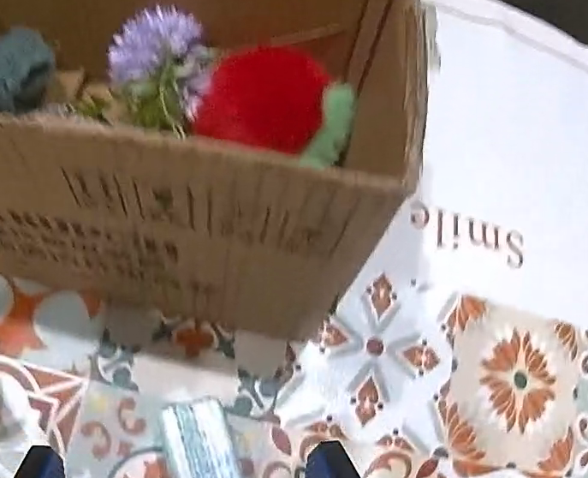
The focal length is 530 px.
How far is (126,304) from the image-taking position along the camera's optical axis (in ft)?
0.845

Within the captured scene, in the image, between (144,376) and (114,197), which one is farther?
(144,376)

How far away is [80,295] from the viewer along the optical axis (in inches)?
10.07

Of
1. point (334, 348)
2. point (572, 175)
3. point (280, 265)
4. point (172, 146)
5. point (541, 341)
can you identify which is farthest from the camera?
point (572, 175)

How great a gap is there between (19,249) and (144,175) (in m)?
0.105

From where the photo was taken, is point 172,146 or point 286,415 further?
point 286,415

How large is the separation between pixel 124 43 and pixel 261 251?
14.2 centimetres

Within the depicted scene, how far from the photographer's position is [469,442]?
0.837ft

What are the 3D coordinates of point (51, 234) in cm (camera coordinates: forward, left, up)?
(18.2, 8.9, 0.3)

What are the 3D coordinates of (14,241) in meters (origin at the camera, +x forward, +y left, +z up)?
(0.197, 0.115, 0.002)

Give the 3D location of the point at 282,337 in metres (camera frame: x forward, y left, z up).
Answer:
(0.255, 0.005, -0.048)

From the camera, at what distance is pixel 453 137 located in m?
0.344

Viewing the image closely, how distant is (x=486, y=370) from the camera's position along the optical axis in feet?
0.901

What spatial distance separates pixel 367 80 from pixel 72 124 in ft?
0.489

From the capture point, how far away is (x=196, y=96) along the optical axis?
25.0cm

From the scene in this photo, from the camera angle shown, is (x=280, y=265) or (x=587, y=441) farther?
(x=587, y=441)

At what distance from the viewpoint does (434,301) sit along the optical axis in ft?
0.942

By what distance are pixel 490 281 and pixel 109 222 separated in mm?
224

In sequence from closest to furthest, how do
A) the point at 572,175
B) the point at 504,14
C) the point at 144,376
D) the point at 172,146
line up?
the point at 172,146
the point at 144,376
the point at 572,175
the point at 504,14

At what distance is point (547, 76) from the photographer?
400 millimetres

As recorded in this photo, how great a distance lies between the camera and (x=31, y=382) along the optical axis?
23.1cm

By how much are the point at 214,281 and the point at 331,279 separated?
0.047 metres

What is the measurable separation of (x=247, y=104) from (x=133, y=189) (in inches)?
4.36
